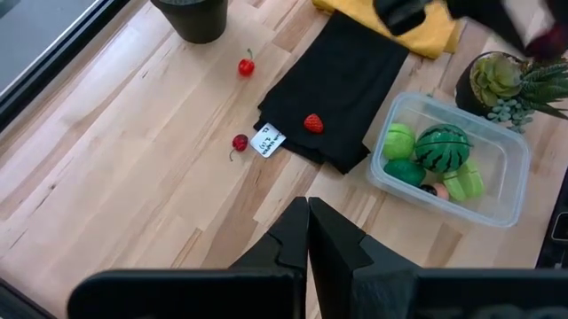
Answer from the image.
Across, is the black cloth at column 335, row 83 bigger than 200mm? nope
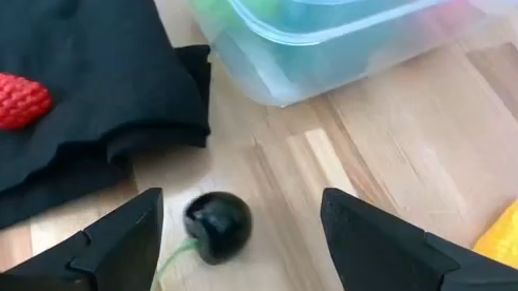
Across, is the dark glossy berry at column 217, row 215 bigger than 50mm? nope
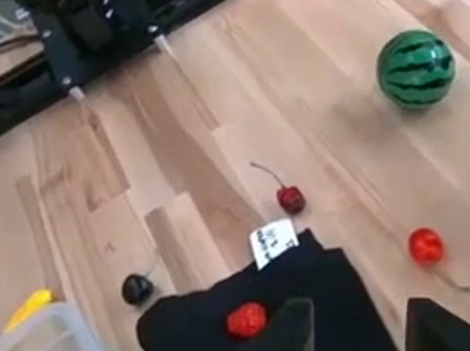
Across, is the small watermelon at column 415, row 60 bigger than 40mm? yep
